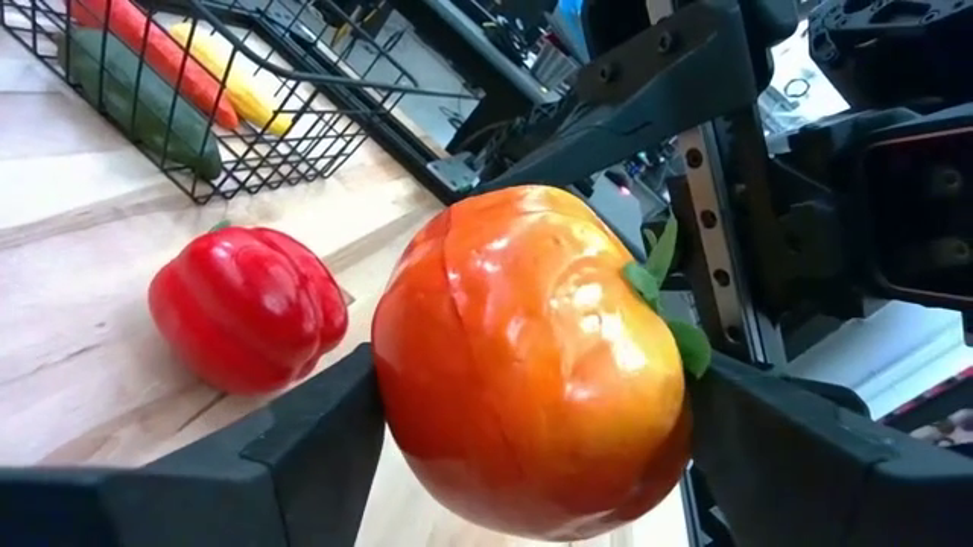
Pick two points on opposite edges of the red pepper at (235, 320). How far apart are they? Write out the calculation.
Real span ≈ 7.7 cm
Edges: (189, 364), (310, 251)
Span in pixels = √((310 - 189)² + (364 - 251)²) = 166 px
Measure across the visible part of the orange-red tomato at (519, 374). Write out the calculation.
Real span ≈ 5.2 cm
Edges: (394, 438), (649, 308)
Span in pixels = √((649 - 394)² + (438 - 308)²) = 286 px
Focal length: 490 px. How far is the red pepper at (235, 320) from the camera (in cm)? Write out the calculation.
Distance from the camera = focal length × real span / span in pixels = 490 × 7.7 / 166 = 22.7 cm
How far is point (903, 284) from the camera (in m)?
0.137
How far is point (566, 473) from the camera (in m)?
0.079
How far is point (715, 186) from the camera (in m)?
0.153
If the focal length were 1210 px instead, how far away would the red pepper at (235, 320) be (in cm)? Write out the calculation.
Distance from the camera = focal length × real span / span in pixels = 1210 × 7.7 / 166 = 56.1 cm
